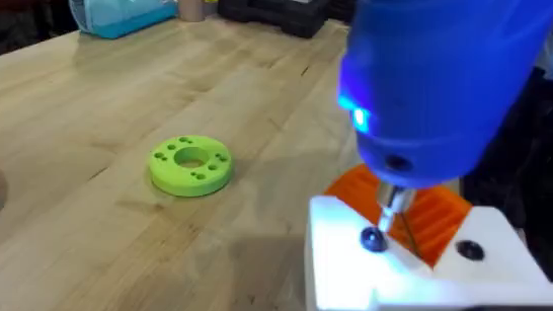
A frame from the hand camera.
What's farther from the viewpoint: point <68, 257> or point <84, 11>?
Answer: Point <84, 11>.
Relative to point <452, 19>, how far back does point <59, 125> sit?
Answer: Around 36.7 cm, I think.
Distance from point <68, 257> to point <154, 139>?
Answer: My estimate is 17.9 cm.
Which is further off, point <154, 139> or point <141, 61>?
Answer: Point <141, 61>, by depth.
